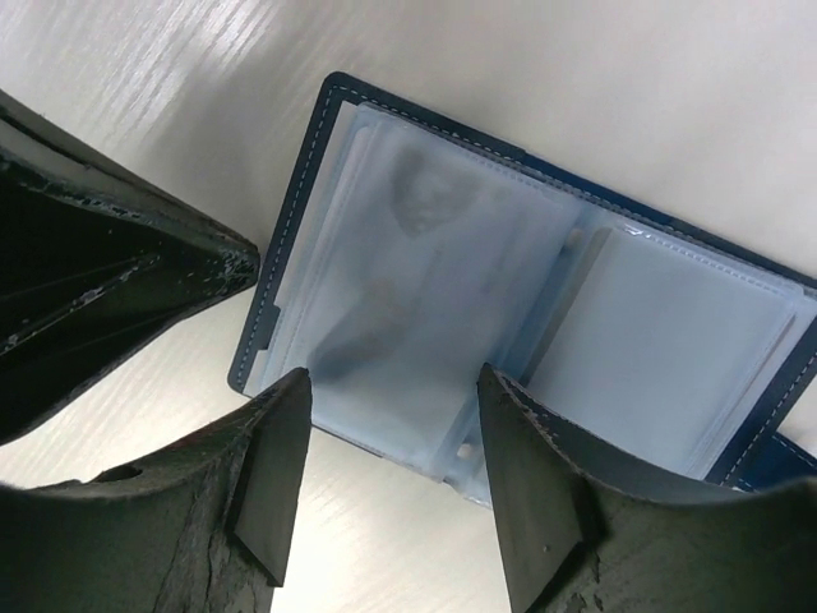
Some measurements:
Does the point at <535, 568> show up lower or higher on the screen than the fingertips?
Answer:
lower
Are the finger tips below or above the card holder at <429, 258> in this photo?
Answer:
below
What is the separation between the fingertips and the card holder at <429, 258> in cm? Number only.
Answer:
3.7
